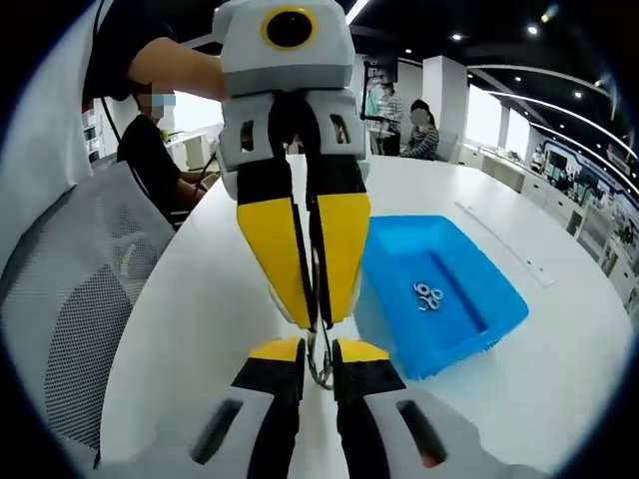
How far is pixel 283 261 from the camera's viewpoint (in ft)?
0.223

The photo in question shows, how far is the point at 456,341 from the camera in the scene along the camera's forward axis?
0.147m

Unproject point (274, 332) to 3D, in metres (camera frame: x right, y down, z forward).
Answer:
(-0.039, 0.076, 0.165)

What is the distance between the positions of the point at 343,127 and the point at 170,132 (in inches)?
198.40

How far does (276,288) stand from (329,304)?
0.060ft

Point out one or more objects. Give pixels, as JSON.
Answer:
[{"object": "tweezers", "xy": [319, 368]}]

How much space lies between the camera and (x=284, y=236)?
0.070 meters

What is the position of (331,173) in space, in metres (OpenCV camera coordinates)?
(0.005, -0.029, 0.082)

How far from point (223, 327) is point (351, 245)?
15.3 centimetres

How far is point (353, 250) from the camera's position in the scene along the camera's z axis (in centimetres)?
7.3

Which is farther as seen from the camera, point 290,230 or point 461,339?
point 461,339

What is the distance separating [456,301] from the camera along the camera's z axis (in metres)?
0.186

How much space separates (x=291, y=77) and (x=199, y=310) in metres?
0.209

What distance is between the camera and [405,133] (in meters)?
2.394

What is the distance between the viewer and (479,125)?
11.229 ft

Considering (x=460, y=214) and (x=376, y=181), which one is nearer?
(x=460, y=214)

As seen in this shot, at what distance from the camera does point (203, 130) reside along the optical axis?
141.48 inches

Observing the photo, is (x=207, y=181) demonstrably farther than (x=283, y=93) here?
Yes
